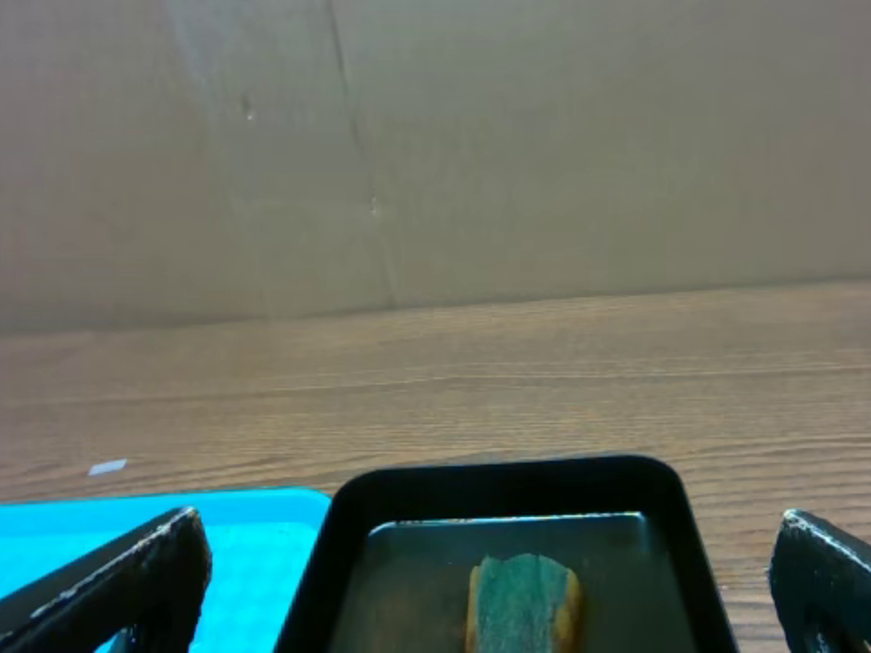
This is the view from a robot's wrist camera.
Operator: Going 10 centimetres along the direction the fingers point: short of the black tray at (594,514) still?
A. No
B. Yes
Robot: B. Yes
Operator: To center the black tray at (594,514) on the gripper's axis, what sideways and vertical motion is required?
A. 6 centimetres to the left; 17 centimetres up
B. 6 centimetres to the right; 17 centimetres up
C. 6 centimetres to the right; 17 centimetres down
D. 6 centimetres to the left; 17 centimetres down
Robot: C. 6 centimetres to the right; 17 centimetres down
